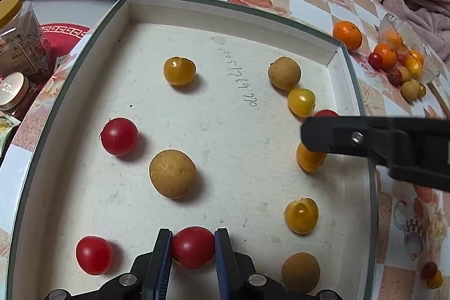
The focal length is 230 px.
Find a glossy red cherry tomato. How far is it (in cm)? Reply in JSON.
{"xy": [192, 247], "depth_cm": 10.8}
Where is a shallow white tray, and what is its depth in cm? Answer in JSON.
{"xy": [335, 48], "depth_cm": 16.9}
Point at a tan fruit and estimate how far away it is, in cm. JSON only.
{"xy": [173, 173], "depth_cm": 12.0}
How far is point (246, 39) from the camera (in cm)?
18.7
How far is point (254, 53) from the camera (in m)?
0.18
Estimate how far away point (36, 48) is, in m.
0.33
